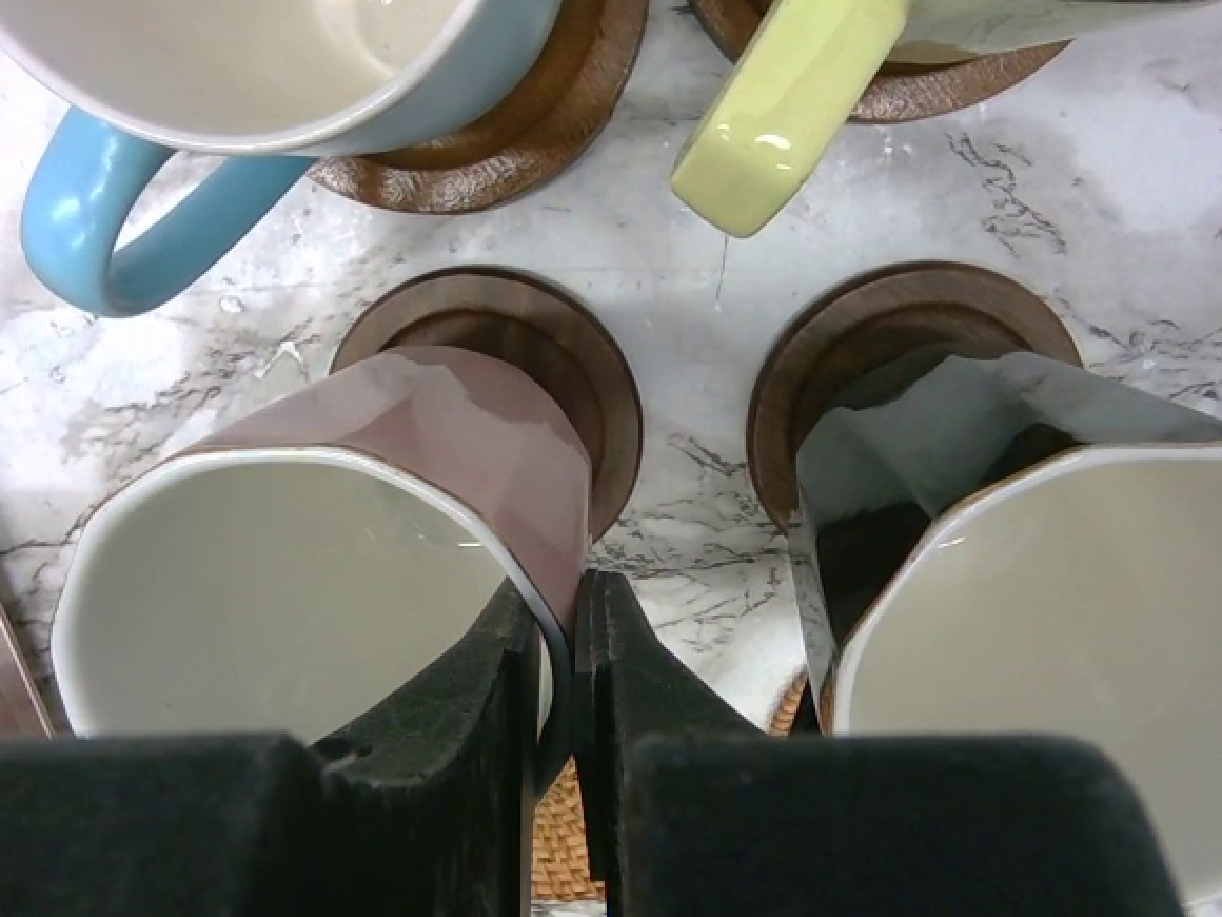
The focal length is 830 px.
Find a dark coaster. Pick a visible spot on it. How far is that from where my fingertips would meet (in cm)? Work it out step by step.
Where the fingertips would meet: pixel (564, 584), depth ~ 14.9 cm
Dark coaster: pixel (487, 163), depth ~ 20.6 cm
Forward = object depth - fingertip depth = 20.6 - 14.9 = 5.7 cm
Right of the fingertips ~ -2.2 cm
Down from the fingertips ~ -9.8 cm
Straight-line distance = sqrt(forward**2 + right**2 + down**2) = sqrt(5.7**2 + (-2.2)**2 + (-9.8)**2) = 11.5 cm
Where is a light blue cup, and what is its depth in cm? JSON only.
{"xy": [268, 68], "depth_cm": 15.5}
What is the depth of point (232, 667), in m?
0.158
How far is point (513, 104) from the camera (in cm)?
20.0
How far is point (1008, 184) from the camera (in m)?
0.206
